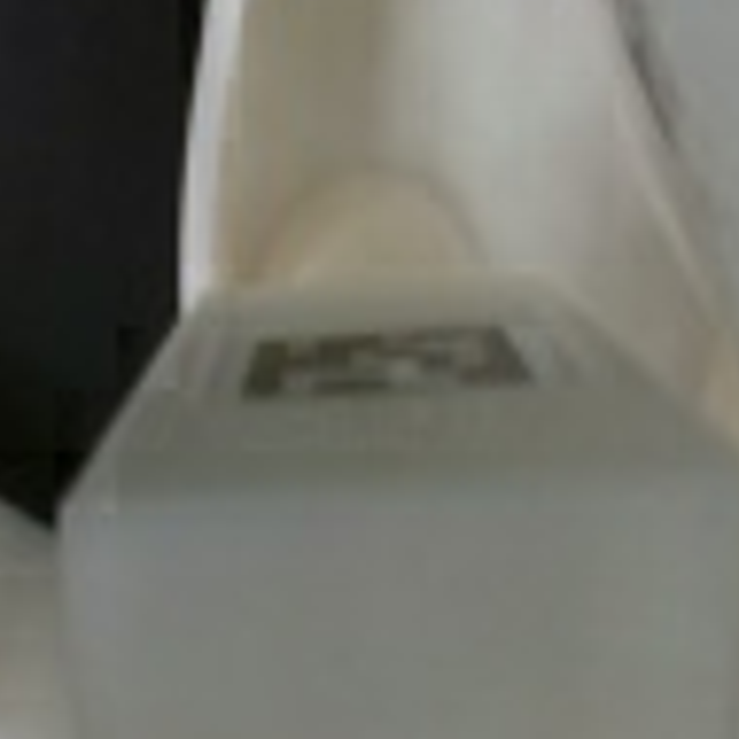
From the viewpoint of this photo, the point at (377, 81) is 145 mm away.
The picture puts the point at (478, 3) at a depth of 144 mm.
Seen from the camera, of the point at (159, 268) and the point at (276, 89) the further one is the point at (159, 268).
The point at (27, 268) is at a depth of 160 mm.
From where the picture was taken, the point at (3, 268) is about 160 mm away.
